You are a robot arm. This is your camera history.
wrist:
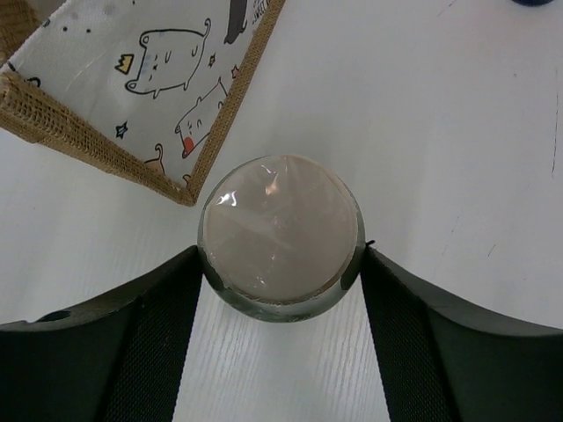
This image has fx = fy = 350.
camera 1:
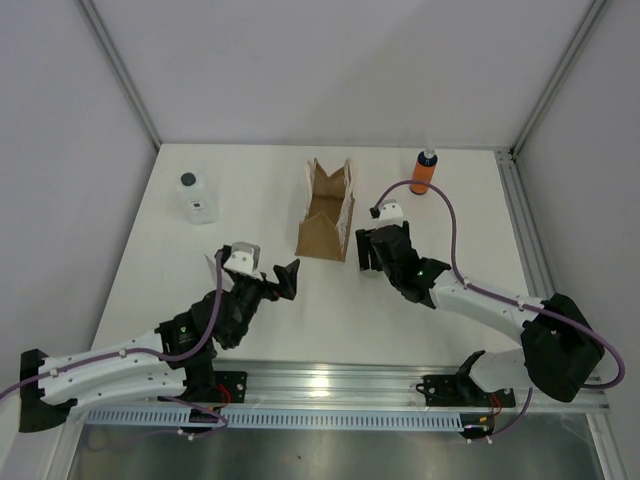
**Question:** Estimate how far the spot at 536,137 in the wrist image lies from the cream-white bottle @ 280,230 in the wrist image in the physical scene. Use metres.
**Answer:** Roughly 0.256 m in a straight line.

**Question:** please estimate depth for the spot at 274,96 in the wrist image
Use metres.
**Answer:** About 0.276 m from the camera.

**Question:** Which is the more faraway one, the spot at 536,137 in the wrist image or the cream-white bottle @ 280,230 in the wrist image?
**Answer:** It would be the spot at 536,137 in the wrist image.

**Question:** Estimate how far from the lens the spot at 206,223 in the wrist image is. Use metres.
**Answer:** Roughly 0.134 m.

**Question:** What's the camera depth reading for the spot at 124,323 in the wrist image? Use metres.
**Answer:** The depth is 0.079 m.

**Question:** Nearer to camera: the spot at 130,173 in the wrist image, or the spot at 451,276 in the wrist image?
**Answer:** The spot at 130,173 in the wrist image is in front.

